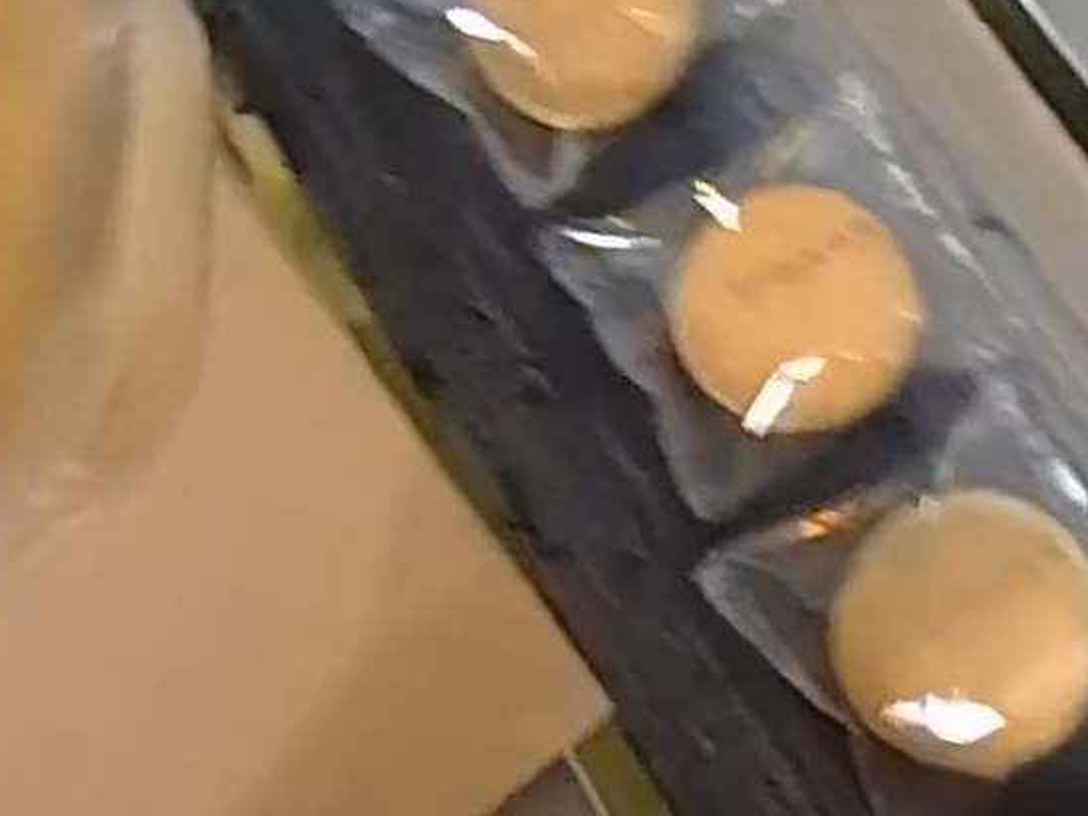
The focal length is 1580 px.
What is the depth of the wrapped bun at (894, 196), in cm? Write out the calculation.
Edge pixels: (616, 370), (927, 187)
True span ~ 14.7 cm
Apparent span = sqrt((927 - 616)**2 + (370 - 187)**2) = 361 px
Distance from the camera = focal length * true span / apparent span = 1580 * 14.7 / 361 = 64.3 cm
